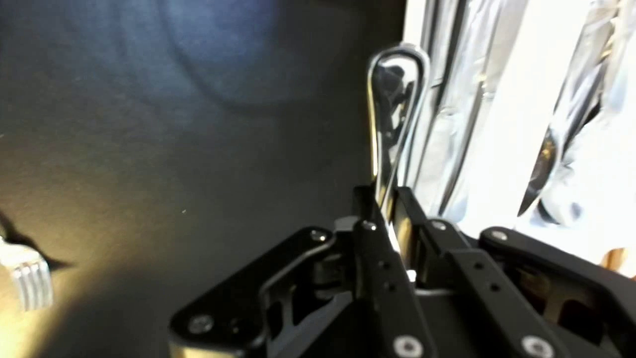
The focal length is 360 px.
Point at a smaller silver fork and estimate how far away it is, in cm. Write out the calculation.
Location: (23, 260)
Edge pixels: (11, 278), (45, 260)
Size in the image = sqrt((45 - 11)^2 + (278 - 260)^2) = 38 px
True size: about 2.9 cm
Distance from the camera = focal length * true size / size in the image = 360 * 2.9 / 38 = 27.5 cm
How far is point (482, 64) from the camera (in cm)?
23.8
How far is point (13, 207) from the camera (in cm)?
25.4
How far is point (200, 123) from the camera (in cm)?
24.3
